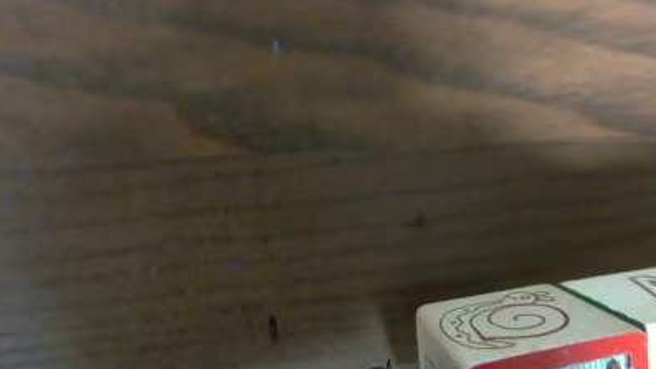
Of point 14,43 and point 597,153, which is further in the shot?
point 597,153

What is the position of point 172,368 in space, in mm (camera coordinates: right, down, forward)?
(-30, 36, 109)

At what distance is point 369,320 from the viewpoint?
0.381 ft

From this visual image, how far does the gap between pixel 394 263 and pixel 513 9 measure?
0.217ft

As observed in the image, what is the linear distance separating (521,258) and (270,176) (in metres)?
0.061

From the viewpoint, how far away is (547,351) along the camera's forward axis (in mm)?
73

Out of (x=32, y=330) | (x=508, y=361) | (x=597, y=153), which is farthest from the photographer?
(x=597, y=153)

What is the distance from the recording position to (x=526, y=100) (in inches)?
4.87

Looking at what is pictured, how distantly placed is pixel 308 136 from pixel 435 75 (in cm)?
3.2

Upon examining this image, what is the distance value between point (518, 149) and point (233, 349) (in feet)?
0.254

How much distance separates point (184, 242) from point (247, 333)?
22 millimetres

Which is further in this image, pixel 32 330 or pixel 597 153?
pixel 597 153

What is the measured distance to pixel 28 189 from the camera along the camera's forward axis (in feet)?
0.347

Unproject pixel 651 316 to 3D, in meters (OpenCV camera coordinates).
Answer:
(0.050, 0.021, 0.076)

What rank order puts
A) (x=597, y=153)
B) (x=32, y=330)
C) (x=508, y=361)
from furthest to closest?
1. (x=597, y=153)
2. (x=32, y=330)
3. (x=508, y=361)

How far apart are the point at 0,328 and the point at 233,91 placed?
0.199 ft

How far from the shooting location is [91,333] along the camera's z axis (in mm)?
107

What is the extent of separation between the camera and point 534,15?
0.125 meters

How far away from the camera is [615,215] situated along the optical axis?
128 mm

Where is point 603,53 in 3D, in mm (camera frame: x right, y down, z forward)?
(69, -33, 128)

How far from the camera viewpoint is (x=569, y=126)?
4.95 inches

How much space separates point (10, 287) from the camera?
0.344 feet

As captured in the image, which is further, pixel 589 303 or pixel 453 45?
pixel 453 45
